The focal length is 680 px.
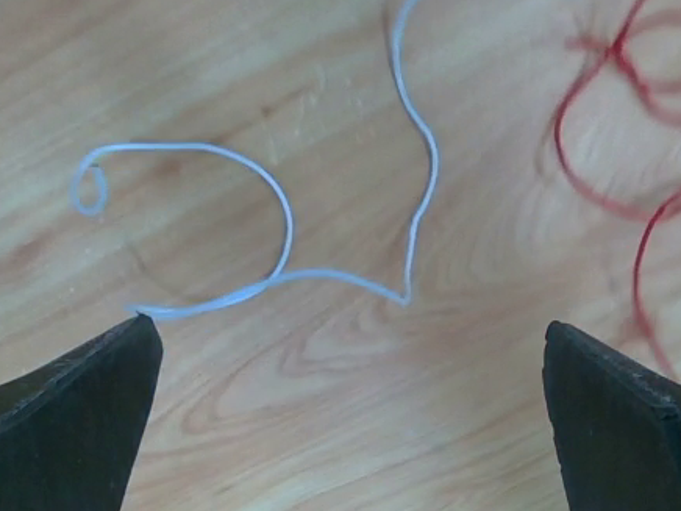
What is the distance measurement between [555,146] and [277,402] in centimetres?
13.6

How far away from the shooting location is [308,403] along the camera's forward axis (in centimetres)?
25.3

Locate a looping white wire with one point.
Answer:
[288, 227]

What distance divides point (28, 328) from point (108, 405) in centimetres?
13.6

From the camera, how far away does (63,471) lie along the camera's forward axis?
101mm

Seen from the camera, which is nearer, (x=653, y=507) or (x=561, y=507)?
(x=653, y=507)

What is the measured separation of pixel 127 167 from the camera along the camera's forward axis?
8.80 inches

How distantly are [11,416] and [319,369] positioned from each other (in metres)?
0.16

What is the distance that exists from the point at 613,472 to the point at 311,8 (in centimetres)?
16.3

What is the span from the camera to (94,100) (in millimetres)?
217

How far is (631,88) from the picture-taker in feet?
0.74

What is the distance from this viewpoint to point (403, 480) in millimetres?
265

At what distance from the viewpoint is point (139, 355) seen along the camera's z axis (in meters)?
0.14

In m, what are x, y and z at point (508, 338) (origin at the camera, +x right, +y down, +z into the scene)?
(0.063, 0.031, 0.251)

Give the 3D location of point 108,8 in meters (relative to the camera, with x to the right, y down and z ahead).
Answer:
(-0.072, -0.076, 0.209)

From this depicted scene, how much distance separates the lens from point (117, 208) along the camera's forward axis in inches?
8.95

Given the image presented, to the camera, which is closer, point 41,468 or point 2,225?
point 41,468

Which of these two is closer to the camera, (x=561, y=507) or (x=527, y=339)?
(x=527, y=339)
